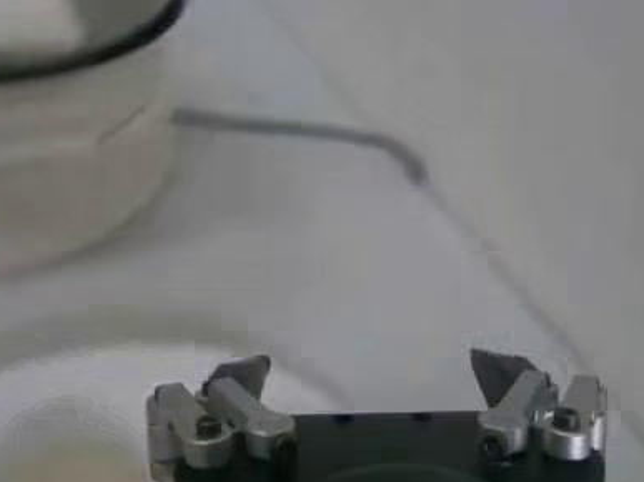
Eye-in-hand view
Estimate how far from the lens the point at column 202, row 351 is. Tell me briefly. Answer: Looks like 355 mm.
Is the point at column 431, row 359 in excess of 200 mm from the lens? Answer yes or no. Answer: Yes.
Compared with the point at column 345, row 283, is the point at column 42, row 17 closer to the camera? Answer yes or no. Answer: Yes.
Please report the distance between the lens and the point at column 108, row 9. Tell me briefly. Answer: It's 285 mm away.
What's the depth to the point at column 42, row 0? Tell me briefly. Answer: 244 mm from the camera.
Give me the range from the camera to the point at column 525, row 270. Tell me briefly. Answer: Maybe 454 mm.
Tell me how far it is between the point at column 108, row 9 and the point at column 525, row 270. Tell me briefly. Answer: Best guess: 356 mm.
